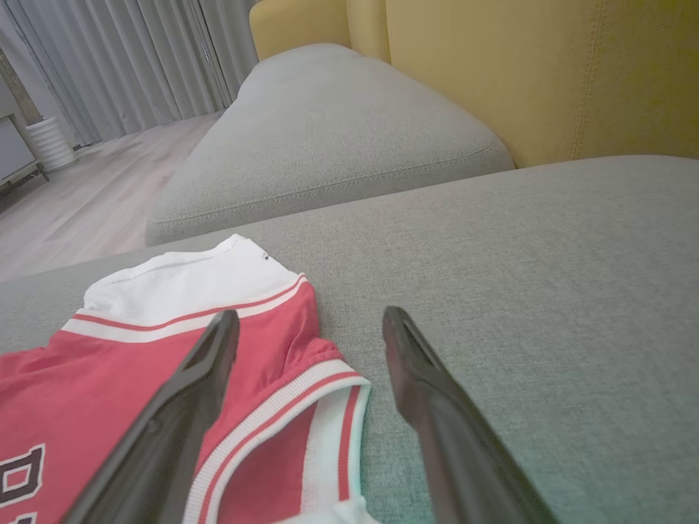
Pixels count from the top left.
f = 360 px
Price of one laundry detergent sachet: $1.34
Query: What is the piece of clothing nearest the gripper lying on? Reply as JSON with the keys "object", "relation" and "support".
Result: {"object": "red and white garment", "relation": "on", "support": "grey sofa seat"}
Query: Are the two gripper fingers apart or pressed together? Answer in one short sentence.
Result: The gripper fingers are apart.
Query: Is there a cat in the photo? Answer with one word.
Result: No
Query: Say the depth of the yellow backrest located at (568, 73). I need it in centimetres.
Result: 44.6 centimetres
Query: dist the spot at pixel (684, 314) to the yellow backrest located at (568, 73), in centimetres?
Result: 37.3 centimetres
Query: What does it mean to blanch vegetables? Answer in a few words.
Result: Boil briefly, then cool in ice water
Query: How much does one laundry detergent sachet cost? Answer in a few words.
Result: $1.34 per sachet
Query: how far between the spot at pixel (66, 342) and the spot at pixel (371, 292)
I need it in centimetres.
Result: 18.1 centimetres
